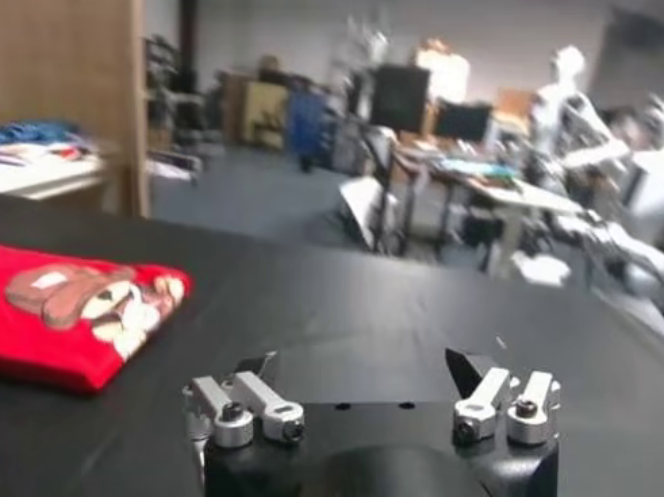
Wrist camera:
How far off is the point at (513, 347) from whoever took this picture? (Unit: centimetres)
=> Roughly 52.7 centimetres from the viewpoint.
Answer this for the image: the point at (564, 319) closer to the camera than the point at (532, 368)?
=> No.
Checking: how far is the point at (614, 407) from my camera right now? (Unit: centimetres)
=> The depth is 44.1 centimetres.
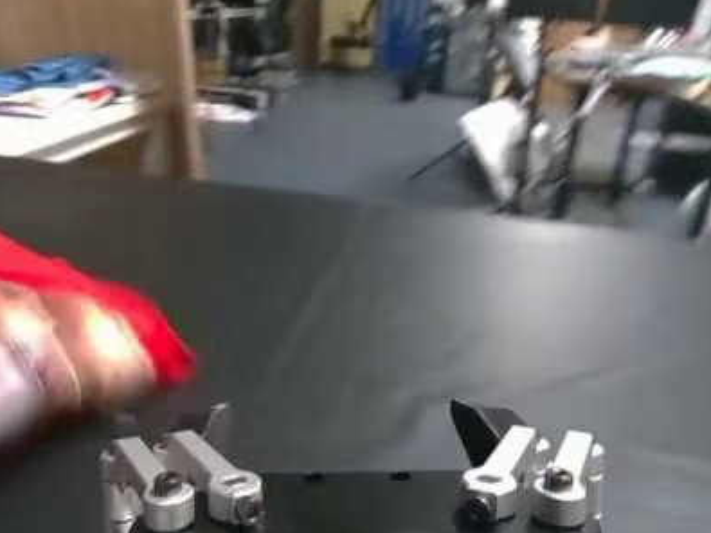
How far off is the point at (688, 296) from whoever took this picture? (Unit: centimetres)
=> Roughly 55.3 centimetres from the viewpoint.
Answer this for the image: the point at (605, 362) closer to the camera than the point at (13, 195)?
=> Yes.
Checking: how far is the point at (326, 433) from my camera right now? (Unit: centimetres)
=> The depth is 33.3 centimetres.
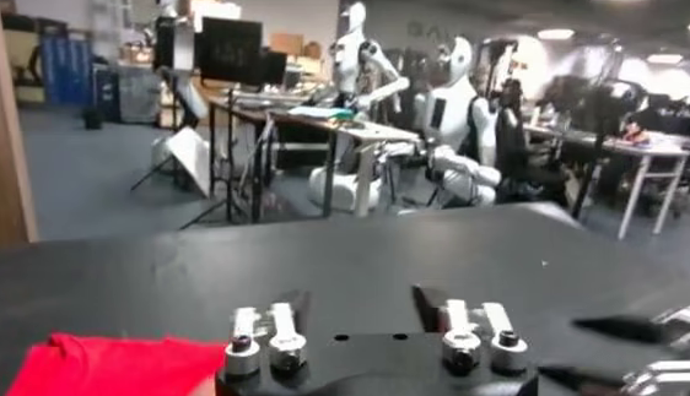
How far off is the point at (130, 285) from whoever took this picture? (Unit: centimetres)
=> Roughly 45.2 centimetres from the viewpoint.
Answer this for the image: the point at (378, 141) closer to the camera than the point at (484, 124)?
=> Yes.
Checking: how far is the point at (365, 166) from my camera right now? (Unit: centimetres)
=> The depth is 192.1 centimetres.
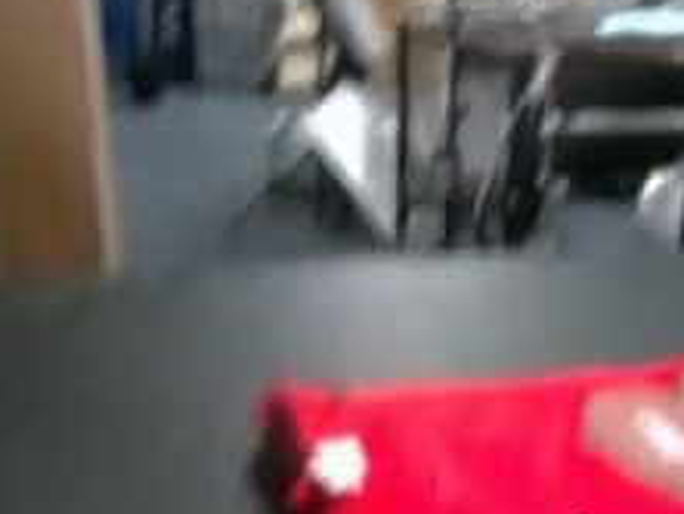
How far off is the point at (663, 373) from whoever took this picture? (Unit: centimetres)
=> Roughly 47.4 centimetres from the viewpoint.
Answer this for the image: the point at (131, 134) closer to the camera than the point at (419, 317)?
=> No.
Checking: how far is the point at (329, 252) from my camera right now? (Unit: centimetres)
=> The depth is 332.3 centimetres.
